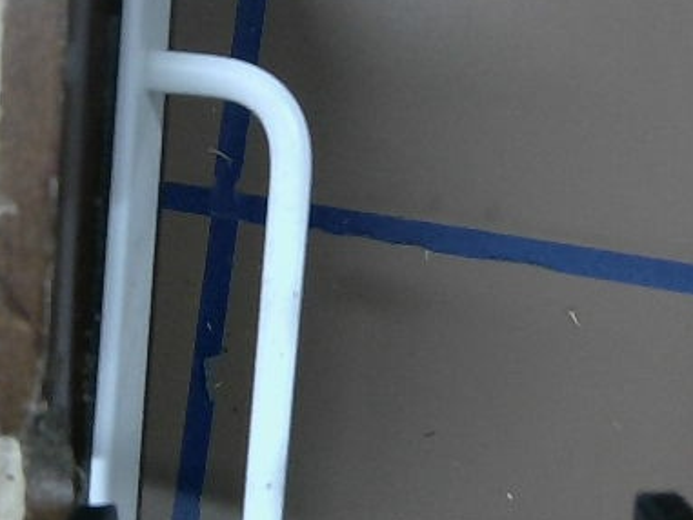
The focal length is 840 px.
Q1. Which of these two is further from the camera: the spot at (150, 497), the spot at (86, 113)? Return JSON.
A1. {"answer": "spot at (150, 497)"}

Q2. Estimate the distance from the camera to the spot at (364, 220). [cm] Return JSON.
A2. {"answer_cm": 29.0}

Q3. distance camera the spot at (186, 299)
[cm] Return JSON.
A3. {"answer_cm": 30.1}

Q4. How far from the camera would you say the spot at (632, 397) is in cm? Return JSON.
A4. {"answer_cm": 28.8}

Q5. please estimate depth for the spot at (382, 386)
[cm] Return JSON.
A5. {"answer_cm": 29.7}

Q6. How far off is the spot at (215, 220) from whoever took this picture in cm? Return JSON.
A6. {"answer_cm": 29.6}

